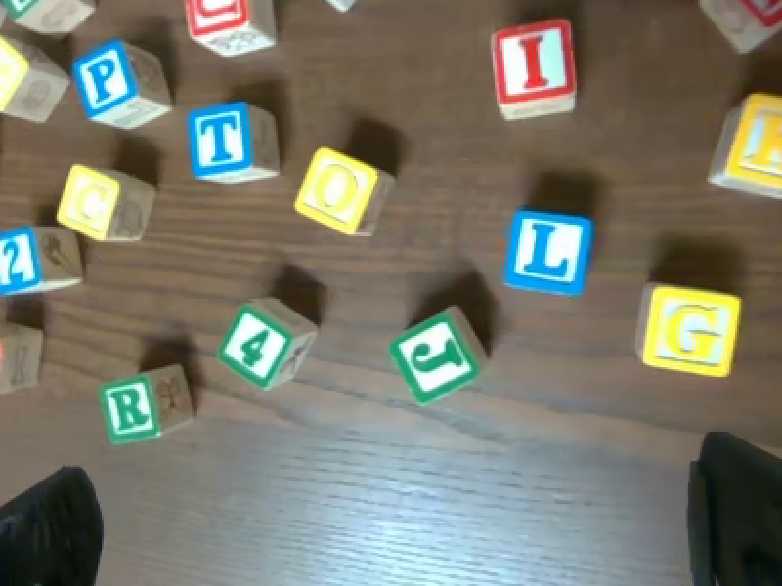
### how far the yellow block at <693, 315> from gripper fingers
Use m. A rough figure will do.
0.18

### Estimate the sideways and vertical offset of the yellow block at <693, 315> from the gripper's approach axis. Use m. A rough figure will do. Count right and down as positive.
(0.12, 0.04)

